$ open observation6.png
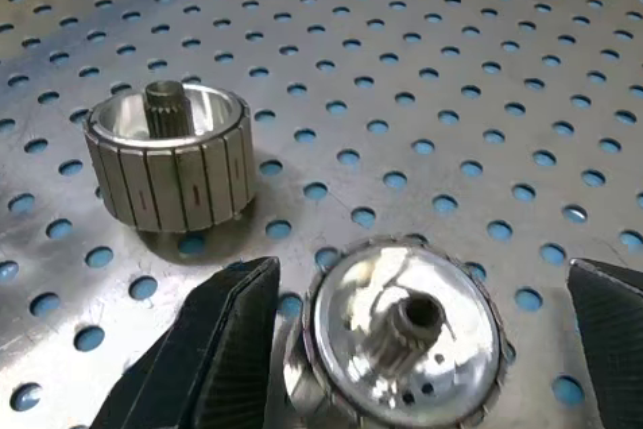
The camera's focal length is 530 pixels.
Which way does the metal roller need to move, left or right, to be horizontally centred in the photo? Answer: right
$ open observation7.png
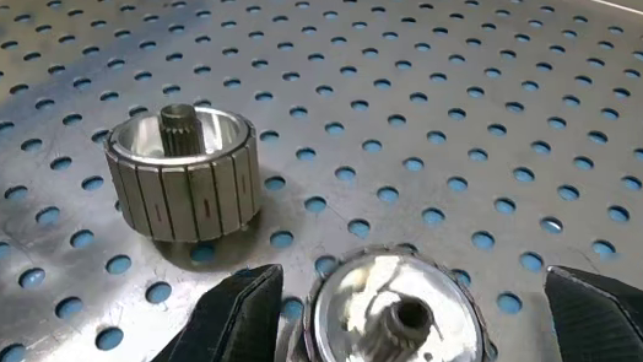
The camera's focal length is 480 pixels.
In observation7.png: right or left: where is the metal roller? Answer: left
